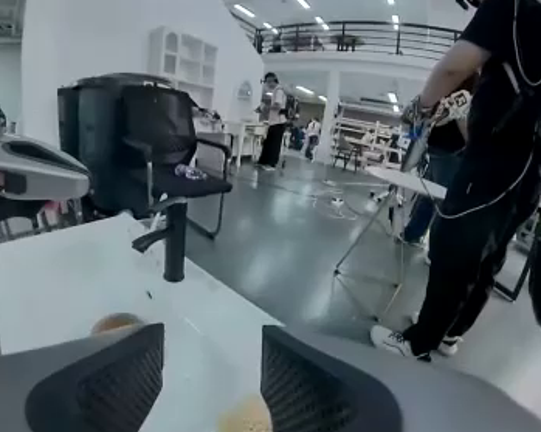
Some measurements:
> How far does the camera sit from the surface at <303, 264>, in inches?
Roughly 61.5 inches.
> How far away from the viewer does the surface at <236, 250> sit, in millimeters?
Roughly 1565 millimeters.
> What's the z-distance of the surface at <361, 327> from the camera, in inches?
Roughly 43.7 inches.
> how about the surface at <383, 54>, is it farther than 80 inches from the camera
Yes.
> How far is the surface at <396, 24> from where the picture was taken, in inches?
Roughly 182.6 inches.
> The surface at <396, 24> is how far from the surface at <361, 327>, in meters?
Roughly 6.797 meters.
